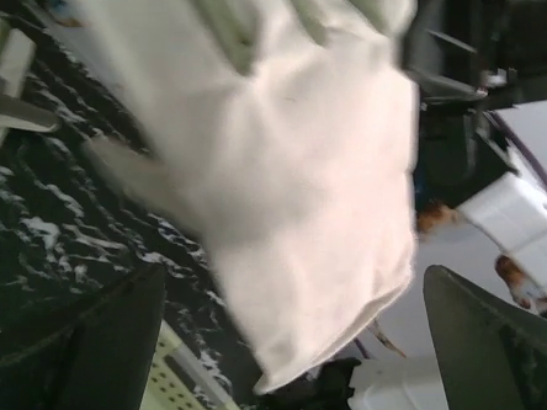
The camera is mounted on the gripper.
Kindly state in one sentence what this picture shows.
The picture shows a pale cloth hanging in front of a dark, white-veined surface, with assorted equipment and objects around it.
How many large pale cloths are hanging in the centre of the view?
There is one large pale cloth.
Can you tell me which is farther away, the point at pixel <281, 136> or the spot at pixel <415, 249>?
the spot at pixel <415, 249>
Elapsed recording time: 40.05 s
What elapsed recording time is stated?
40.05 s
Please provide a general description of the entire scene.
A pale, cream-coloured cloth hangs across the middle of the view, above a dark surface with white marble-like veining. Dark gripper fingers appear at the lower left and lower right edges. Black equipment and white items are visible on the right, and a pale yellow-green perforated object lies at the lower left.
